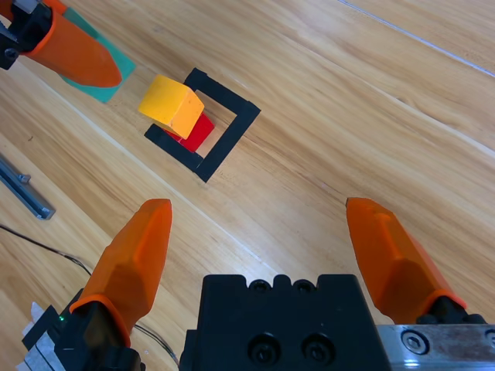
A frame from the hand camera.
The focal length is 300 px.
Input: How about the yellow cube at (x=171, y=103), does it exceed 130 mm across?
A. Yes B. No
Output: B. No
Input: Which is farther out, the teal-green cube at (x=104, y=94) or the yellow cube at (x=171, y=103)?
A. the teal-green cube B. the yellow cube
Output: B. the yellow cube
